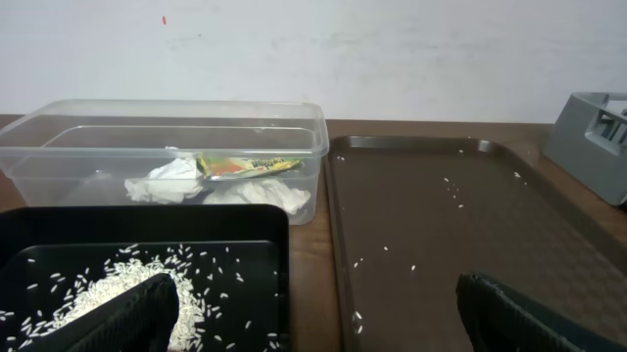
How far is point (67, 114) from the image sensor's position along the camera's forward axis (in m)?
0.382

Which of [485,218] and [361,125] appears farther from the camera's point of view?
[361,125]

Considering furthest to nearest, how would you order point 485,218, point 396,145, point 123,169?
point 396,145, point 485,218, point 123,169

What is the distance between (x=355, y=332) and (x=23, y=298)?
27.4 centimetres

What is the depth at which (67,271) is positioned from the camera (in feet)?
0.935

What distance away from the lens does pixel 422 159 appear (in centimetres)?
49.1

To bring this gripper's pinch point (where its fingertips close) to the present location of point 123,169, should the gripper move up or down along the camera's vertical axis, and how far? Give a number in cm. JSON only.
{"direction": "up", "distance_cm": 4.0}

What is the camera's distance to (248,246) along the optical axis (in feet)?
1.058

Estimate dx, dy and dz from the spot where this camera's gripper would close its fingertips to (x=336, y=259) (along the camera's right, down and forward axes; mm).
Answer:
(21, 48, 217)

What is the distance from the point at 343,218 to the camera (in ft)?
1.201

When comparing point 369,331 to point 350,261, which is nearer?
point 369,331

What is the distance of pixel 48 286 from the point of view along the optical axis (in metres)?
0.271

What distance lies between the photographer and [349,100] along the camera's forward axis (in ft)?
1.958

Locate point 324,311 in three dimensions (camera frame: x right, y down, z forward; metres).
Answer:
(0.007, 0.114, 0.269)

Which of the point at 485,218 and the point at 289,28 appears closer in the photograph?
the point at 485,218

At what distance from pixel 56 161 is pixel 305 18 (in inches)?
15.87

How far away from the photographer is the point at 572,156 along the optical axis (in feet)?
1.550

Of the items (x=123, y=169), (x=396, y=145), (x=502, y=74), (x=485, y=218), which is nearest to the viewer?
(x=123, y=169)

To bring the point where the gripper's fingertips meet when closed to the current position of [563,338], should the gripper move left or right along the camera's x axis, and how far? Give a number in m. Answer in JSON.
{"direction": "right", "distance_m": 0.047}

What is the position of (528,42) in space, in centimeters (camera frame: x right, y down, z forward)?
(37.7, -24.0, 56.1)

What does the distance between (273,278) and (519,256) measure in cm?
25.2

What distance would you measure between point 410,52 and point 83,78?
1.872 feet

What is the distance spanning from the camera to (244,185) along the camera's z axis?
0.317 m

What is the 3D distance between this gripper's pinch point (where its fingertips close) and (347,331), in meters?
0.180

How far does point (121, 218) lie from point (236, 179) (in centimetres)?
11.7

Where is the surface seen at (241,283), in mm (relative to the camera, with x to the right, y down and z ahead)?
(-67, 96, 285)

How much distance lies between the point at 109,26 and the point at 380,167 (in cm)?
48.5
